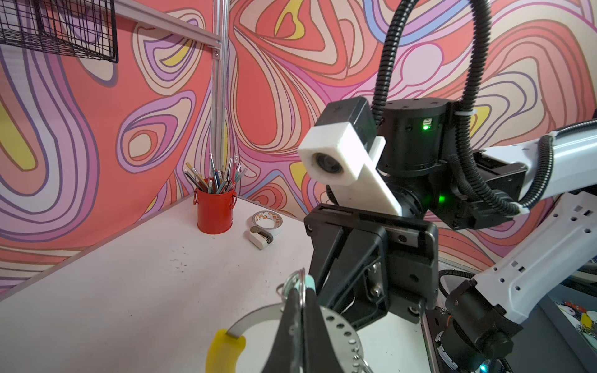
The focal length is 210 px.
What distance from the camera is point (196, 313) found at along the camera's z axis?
0.38 metres

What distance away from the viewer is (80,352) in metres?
0.30

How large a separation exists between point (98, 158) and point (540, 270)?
815mm

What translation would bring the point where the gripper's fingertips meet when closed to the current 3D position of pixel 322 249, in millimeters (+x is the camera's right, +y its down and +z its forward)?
(17, -6, 57)

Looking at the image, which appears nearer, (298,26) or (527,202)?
(527,202)

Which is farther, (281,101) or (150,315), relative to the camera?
(281,101)

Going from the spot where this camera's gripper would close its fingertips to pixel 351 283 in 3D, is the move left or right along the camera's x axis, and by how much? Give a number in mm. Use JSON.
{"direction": "right", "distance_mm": 33}

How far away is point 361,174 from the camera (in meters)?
0.14

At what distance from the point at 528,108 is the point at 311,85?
52.4cm

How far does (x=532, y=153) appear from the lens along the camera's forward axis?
230mm

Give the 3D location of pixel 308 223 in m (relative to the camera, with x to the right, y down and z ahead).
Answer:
(0.007, 0.033, 0.182)

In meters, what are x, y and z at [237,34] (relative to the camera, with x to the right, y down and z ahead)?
(-0.196, -0.429, 0.644)

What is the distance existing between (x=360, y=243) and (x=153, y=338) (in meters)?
0.39

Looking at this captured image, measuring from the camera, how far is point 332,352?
0.201 feet

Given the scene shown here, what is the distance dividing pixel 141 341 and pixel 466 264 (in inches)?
32.71

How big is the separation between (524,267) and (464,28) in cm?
47.6

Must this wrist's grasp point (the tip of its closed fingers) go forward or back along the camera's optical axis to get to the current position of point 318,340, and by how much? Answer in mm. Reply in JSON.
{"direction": "back", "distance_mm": 29}

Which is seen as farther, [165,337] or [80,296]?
[80,296]

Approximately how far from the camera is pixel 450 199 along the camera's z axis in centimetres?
20.3

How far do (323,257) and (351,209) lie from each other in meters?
0.04

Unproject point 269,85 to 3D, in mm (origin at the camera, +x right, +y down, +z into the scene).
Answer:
(-98, -286, 658)

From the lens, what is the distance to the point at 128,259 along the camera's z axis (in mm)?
447

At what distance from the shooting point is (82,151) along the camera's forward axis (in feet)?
1.39

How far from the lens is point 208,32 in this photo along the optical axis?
0.59 metres

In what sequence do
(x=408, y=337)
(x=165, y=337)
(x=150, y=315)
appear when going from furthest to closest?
(x=408, y=337) > (x=150, y=315) > (x=165, y=337)

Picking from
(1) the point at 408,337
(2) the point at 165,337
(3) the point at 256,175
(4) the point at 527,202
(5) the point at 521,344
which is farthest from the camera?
(3) the point at 256,175

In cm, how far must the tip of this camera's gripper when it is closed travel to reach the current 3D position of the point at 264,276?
42.0
